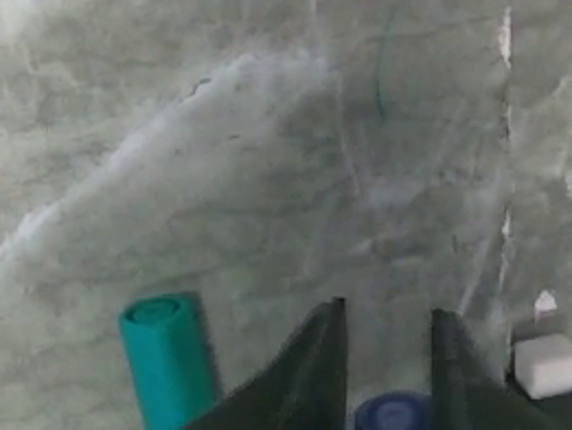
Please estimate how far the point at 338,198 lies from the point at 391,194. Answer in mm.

10 mm

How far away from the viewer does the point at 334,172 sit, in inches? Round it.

6 in

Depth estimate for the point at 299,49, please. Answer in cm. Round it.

15 cm

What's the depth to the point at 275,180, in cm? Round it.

15 cm

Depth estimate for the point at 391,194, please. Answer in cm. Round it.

16 cm

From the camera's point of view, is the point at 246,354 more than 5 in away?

Yes

